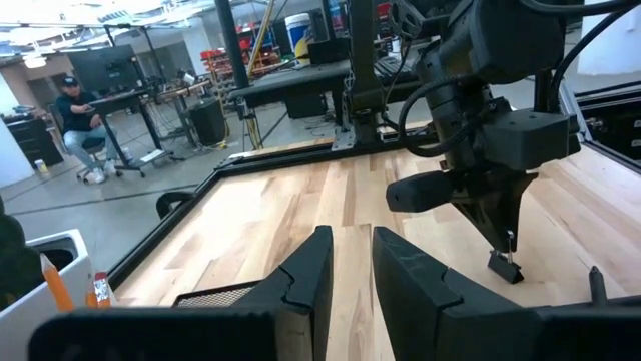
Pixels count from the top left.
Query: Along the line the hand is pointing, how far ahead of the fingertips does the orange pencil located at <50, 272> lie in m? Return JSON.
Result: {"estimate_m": 0.085}
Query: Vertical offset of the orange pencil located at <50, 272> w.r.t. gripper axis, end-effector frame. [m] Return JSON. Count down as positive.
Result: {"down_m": 0.074}
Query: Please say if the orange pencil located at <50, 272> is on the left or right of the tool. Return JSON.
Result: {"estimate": "left"}
